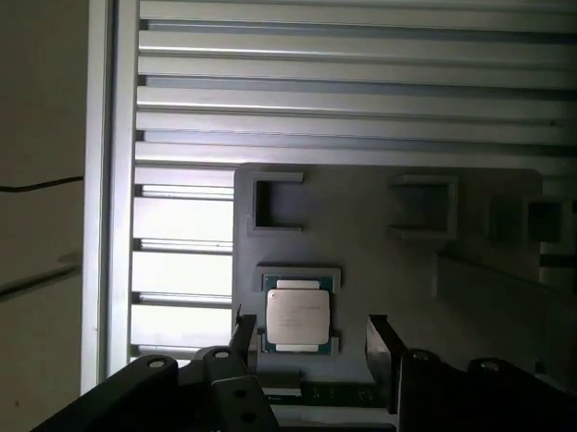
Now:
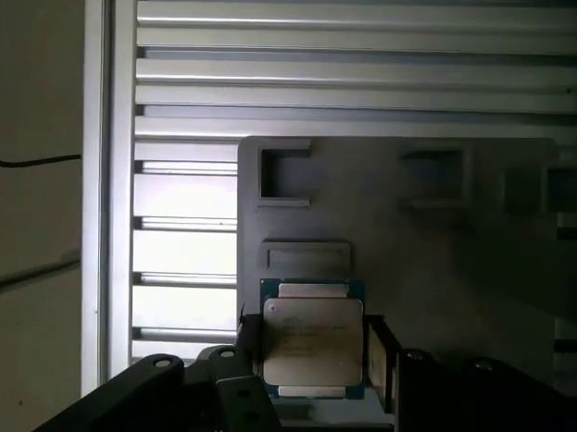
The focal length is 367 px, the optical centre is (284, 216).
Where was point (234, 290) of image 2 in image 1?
[229, 310]
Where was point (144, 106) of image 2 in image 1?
[145, 132]
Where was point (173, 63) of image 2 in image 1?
[173, 91]
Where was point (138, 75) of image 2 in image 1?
[139, 102]
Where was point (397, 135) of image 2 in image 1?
[389, 164]
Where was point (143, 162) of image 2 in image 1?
[142, 185]
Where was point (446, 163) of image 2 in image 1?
[435, 194]
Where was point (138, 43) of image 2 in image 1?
[139, 72]
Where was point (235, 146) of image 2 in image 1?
[232, 172]
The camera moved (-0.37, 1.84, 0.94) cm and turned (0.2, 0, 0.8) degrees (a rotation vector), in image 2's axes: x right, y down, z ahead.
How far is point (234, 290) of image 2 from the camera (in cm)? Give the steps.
Match in image 1: (229, 310)
Lens distortion: small
With the camera's turn undone = (229, 310) rotated by (-0.2, 0, -0.8) degrees = (230, 312)
Shift in y = 312 − 290 = 22 px
Pixels from centre = 312 − 216 = 96 px
Depth = (focal length × move down − pixels from centre × move ahead) / shift = (367 × 1.84 − 96 × 0.94) / 22 = (675.28 − 90.24) / 22 = 585.04 / 22 = 26.6 cm
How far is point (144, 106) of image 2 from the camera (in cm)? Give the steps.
Match in image 1: (145, 132)
Lens distortion: small
With the camera's turn undone = (145, 132) rotated by (-0.2, 0, -0.8) degrees = (144, 135)
Shift in y = 135 − 106 = 29 px
Pixels from centre = 135 − 216 = -81 px
Depth = (focal length × move down − pixels from centre × move ahead) / shift = (367 × 1.84 − (-81) × 0.94) / 29 = (675.28 − (-76.14)) / 29 = 751.42 / 29 = 25.9 cm
